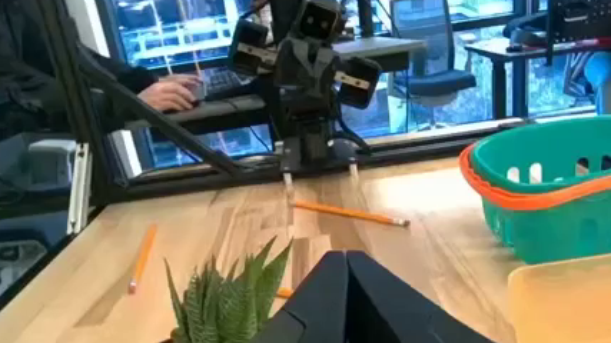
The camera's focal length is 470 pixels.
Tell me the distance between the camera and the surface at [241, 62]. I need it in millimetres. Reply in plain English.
The camera is separated from the surface at [241, 62] by 597 mm.

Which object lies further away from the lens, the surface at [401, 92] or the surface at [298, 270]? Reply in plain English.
Between the surface at [401, 92] and the surface at [298, 270], the object deeper in the scene is the surface at [401, 92].

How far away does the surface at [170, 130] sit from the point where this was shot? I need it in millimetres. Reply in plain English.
The surface at [170, 130] is at a depth of 745 mm.

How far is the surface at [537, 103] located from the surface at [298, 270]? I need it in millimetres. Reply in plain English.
The 3D distance between the surface at [537, 103] and the surface at [298, 270] comes to 3438 mm.

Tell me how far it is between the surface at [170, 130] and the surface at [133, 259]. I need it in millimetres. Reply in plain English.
The distance from the surface at [170, 130] to the surface at [133, 259] is 251 mm.

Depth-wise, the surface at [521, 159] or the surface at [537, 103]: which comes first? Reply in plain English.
Of the surface at [537, 103] and the surface at [521, 159], the one nearer the lens is the surface at [521, 159].

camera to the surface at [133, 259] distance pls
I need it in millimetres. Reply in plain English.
From where the picture was taken, the surface at [133, 259] is about 564 mm away.

